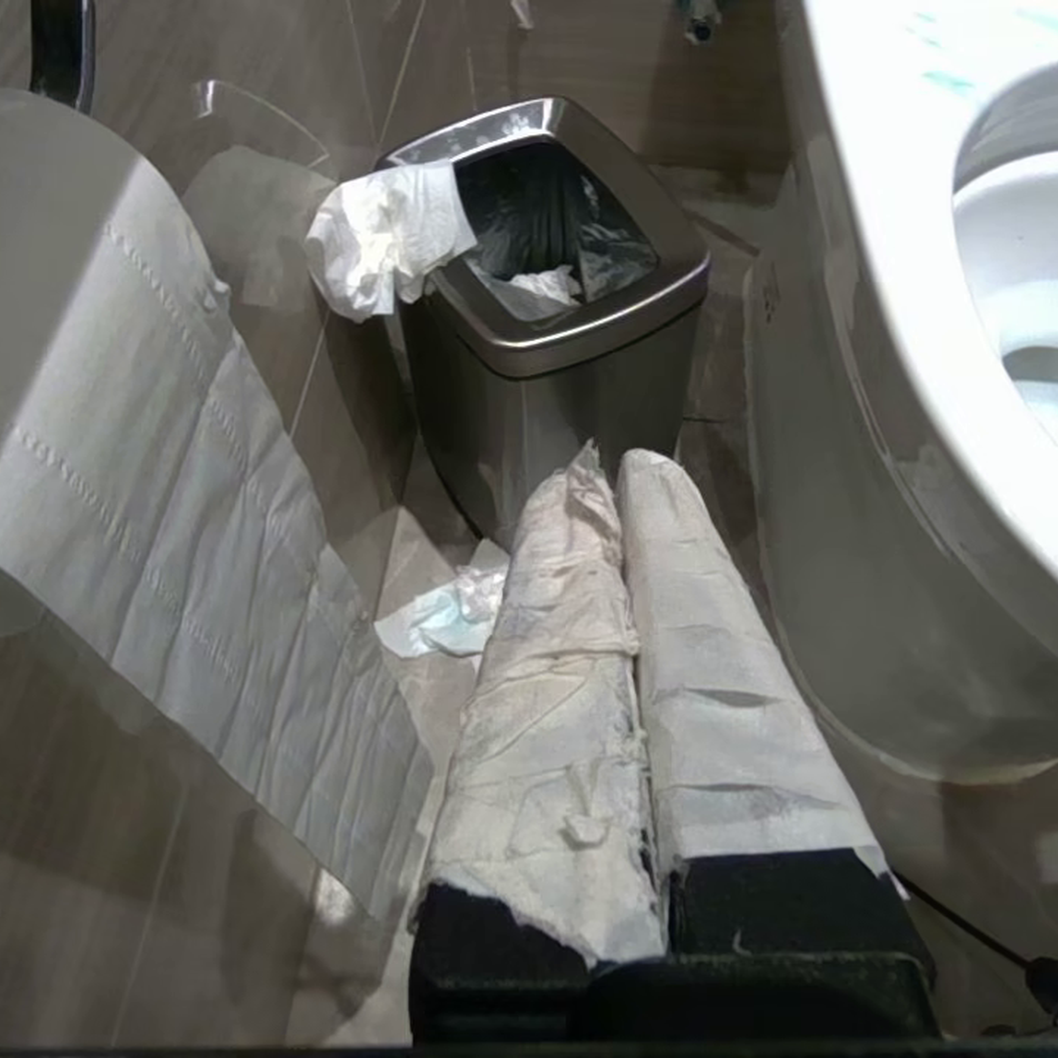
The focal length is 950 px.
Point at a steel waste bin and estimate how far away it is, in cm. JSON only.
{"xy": [547, 354], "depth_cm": 62.2}
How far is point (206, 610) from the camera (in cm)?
26.8
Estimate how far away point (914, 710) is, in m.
0.74
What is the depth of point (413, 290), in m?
0.66
